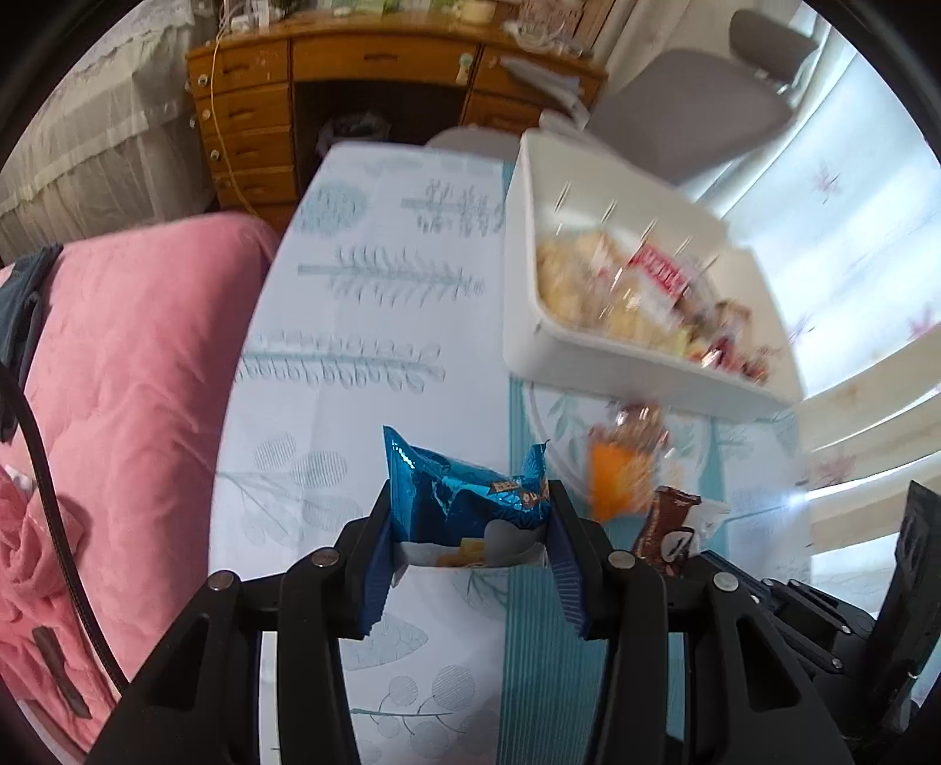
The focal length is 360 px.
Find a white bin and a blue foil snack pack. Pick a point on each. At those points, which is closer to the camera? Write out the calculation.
White bin: pixel (544, 352), depth ≈ 21.8 cm
Blue foil snack pack: pixel (459, 514), depth ≈ 9.4 cm
Depths: 9.4 < 21.8
Answer: blue foil snack pack
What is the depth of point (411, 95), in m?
0.923
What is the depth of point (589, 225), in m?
0.366
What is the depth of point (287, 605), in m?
0.057
